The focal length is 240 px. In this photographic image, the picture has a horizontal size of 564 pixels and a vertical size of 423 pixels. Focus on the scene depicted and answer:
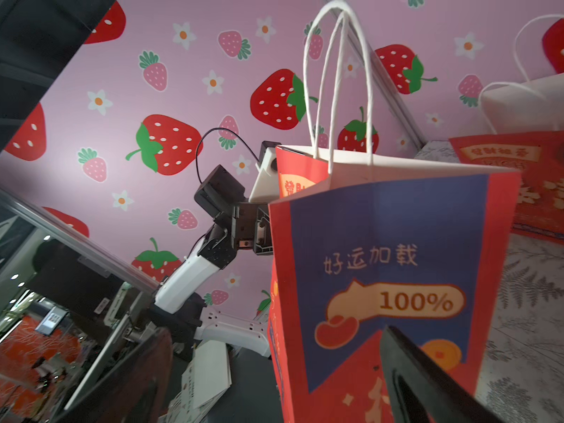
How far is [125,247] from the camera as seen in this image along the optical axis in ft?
2.502

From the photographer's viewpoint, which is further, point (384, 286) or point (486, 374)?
point (486, 374)

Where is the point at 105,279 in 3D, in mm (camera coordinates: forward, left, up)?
(850, 649, -232)

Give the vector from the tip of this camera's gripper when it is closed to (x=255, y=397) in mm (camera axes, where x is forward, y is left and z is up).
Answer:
(636, 79, -481)

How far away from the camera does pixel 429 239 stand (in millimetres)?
117

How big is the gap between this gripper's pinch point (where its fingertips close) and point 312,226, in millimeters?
47

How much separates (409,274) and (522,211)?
0.507 metres

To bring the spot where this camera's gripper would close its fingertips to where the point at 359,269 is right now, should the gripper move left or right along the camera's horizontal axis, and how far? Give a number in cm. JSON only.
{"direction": "right", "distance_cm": 4.2}

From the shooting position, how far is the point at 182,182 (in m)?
0.753

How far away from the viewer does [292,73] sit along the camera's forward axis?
74.8 cm

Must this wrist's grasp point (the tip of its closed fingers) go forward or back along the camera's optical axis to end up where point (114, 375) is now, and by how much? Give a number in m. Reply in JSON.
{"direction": "back", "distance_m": 0.025}

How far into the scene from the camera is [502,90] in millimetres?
420

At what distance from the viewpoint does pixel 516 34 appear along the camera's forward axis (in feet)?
1.566

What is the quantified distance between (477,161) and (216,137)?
25.62 inches

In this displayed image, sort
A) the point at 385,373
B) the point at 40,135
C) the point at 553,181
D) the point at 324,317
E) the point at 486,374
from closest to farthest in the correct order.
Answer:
the point at 385,373 < the point at 324,317 < the point at 553,181 < the point at 486,374 < the point at 40,135

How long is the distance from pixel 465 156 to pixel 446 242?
17.09 inches

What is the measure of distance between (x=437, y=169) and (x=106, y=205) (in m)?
0.861

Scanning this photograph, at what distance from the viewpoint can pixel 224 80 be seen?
2.306 feet

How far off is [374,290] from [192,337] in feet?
1.815

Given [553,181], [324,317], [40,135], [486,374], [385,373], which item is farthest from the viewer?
[40,135]

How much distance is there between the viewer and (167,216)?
770 millimetres

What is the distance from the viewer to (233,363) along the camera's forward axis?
0.892m

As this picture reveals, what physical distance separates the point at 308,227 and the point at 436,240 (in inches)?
2.47

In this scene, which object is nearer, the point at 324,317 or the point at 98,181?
the point at 324,317

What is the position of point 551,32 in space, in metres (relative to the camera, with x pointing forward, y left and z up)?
(0.439, -0.484, 0.300)

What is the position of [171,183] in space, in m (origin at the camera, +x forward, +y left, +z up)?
(0.745, 0.354, 0.083)

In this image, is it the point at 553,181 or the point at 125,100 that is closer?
the point at 553,181
